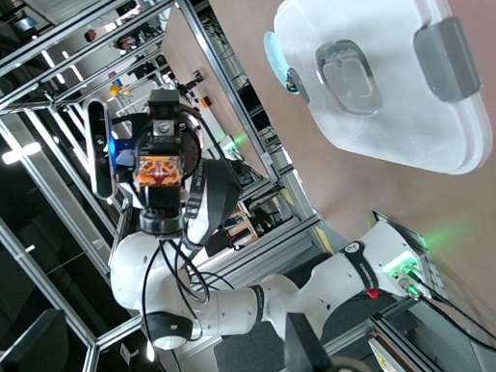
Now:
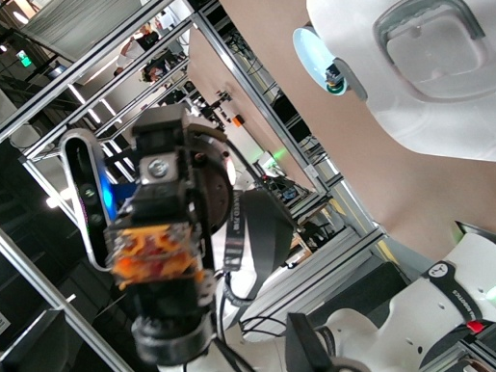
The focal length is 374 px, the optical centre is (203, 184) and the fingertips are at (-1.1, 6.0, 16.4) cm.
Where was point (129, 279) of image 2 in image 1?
[144, 183]
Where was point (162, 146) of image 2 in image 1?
[166, 115]
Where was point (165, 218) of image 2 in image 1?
[168, 153]
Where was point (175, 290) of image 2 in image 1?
[167, 193]
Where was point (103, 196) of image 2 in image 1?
[109, 145]
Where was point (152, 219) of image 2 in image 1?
[160, 153]
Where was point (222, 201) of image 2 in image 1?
[193, 158]
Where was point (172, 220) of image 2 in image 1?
[172, 154]
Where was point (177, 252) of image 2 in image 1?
[172, 172]
